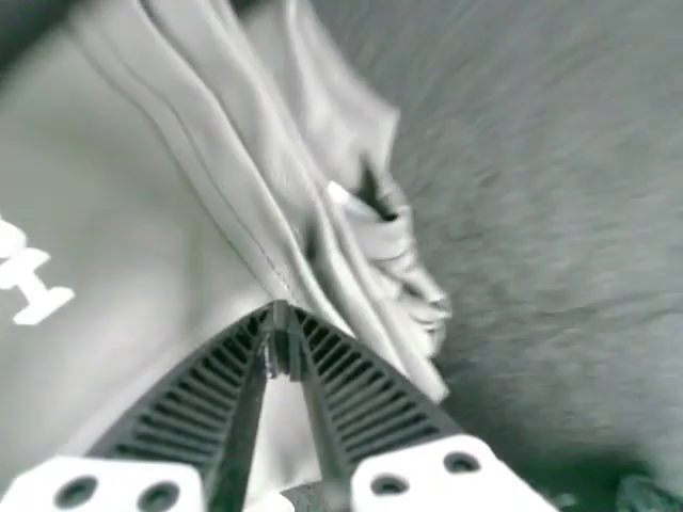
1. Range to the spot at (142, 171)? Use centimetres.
Around 14.8 cm.
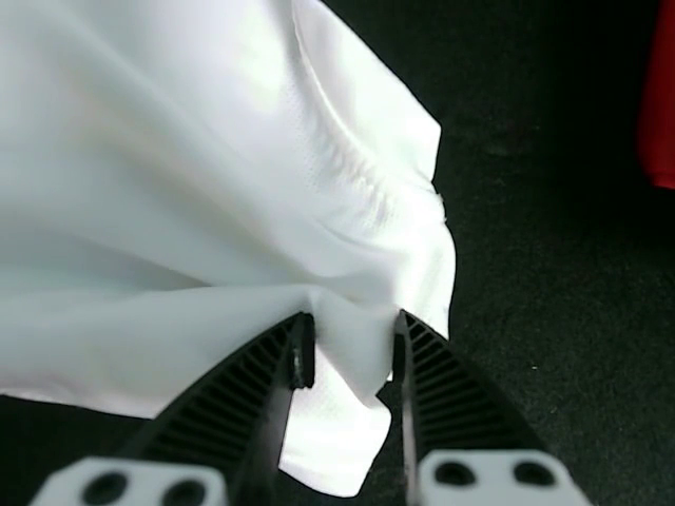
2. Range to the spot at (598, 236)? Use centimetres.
Around 15.1 cm.
